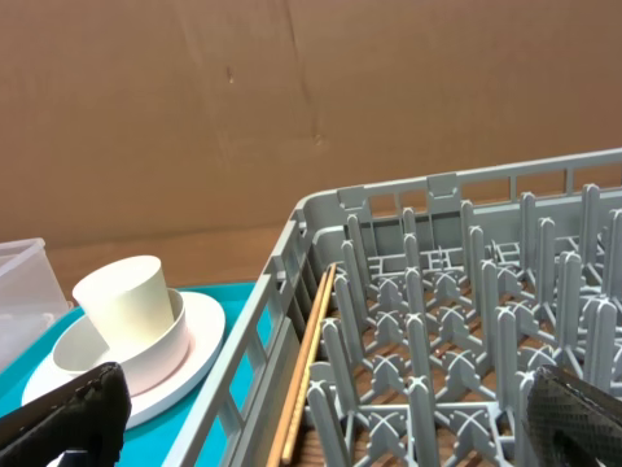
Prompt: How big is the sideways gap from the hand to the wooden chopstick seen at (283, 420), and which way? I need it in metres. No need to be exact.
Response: Looks like 0.03m to the left.

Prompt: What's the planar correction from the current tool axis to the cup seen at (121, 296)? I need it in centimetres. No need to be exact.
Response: Go 18cm to the left and 13cm down.

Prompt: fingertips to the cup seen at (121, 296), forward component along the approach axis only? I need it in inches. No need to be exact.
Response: About 9in.

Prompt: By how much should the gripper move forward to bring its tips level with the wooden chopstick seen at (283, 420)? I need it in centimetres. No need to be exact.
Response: It's 13cm.

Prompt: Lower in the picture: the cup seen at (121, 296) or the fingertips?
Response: In the picture, the fingertips appear lower than the cup seen at (121, 296).

